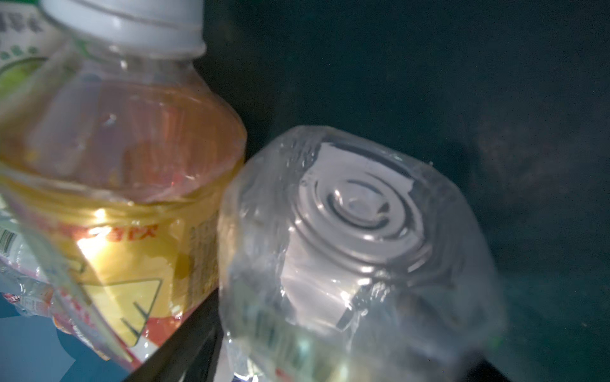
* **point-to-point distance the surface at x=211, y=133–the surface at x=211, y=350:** 8 cm.
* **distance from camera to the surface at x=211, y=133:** 7 cm.
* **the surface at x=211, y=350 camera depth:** 8 cm.
